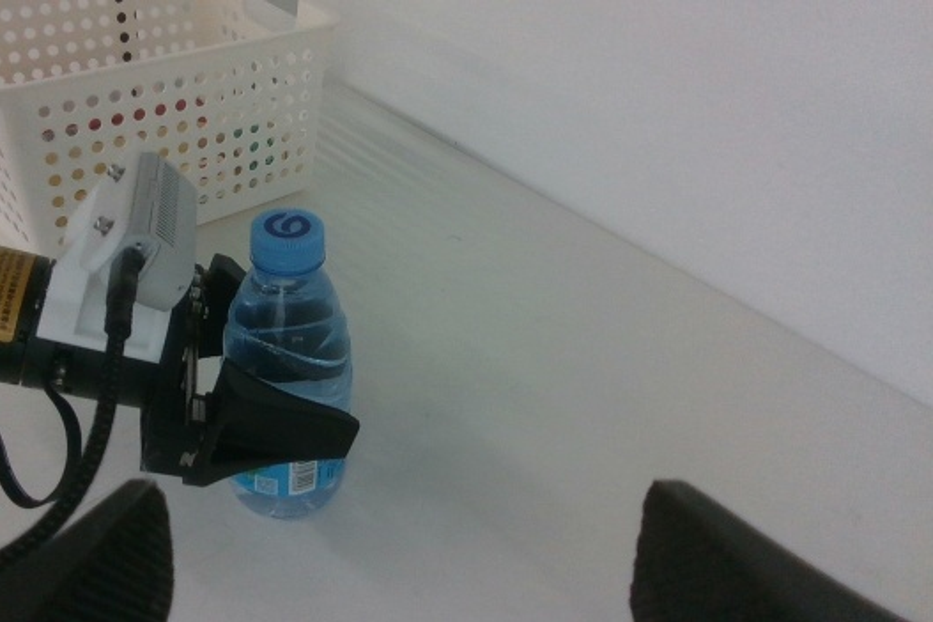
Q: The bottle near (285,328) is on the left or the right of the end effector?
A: Left.
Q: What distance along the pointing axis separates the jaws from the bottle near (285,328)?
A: 0.217 m.
